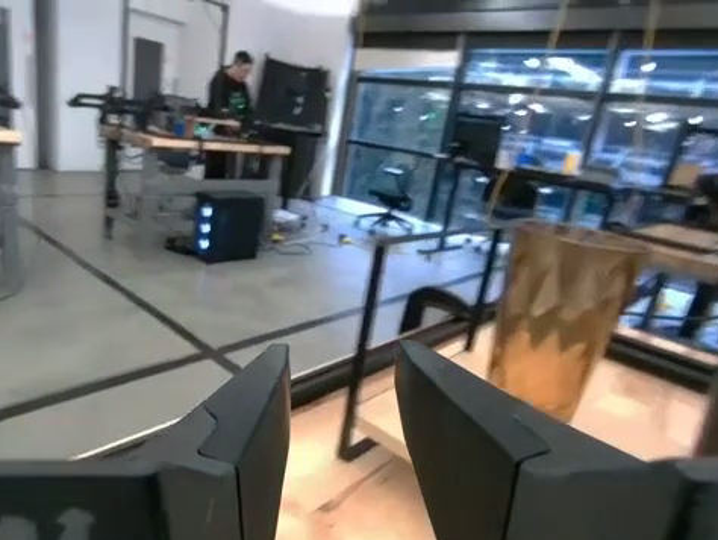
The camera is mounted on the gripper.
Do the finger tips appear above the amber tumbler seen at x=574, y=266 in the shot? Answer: no
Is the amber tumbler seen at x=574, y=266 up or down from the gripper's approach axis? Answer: down
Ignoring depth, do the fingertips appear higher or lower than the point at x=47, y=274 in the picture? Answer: lower
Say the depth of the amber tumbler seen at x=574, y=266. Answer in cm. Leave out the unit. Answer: 31.0
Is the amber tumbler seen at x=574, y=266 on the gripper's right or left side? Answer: right
